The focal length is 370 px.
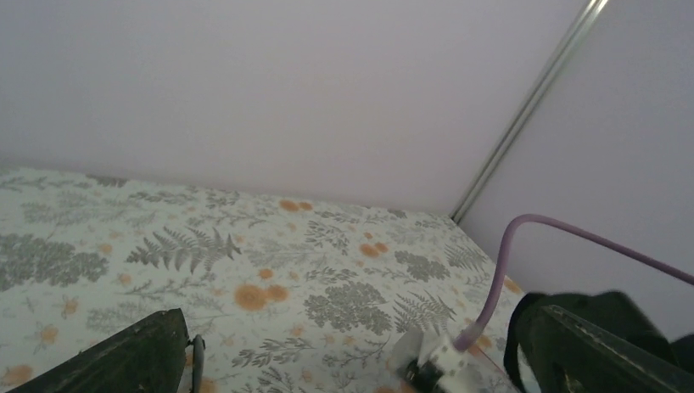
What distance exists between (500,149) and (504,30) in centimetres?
31.1

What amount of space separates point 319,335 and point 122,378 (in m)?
0.444

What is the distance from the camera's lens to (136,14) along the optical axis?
49.0 centimetres

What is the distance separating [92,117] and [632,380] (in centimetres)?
65.3

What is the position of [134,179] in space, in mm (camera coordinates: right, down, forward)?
(-355, -29, 612)

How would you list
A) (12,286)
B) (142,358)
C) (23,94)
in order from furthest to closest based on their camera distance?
(23,94) > (12,286) > (142,358)

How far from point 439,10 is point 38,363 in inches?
29.51

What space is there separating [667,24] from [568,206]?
39.9cm

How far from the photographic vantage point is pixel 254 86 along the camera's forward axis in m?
0.611

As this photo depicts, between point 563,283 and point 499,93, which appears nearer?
point 563,283

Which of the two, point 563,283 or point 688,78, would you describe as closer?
point 688,78

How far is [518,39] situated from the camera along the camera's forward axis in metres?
0.794

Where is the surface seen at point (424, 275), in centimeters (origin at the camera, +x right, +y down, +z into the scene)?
(15.3, 15.5, 72.4)

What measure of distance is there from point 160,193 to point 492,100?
739 mm

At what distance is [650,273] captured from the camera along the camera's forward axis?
687mm

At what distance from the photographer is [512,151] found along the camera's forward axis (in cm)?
94.9

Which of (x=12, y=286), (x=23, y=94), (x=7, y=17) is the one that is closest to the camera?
(x=12, y=286)

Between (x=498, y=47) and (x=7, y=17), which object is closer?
(x=7, y=17)

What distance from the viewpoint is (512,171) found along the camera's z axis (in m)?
0.945

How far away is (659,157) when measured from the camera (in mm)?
695

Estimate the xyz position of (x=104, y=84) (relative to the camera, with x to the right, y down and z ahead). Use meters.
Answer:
(-0.346, -0.160, 0.521)

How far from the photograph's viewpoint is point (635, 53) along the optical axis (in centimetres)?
74.8

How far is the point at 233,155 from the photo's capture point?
0.666m
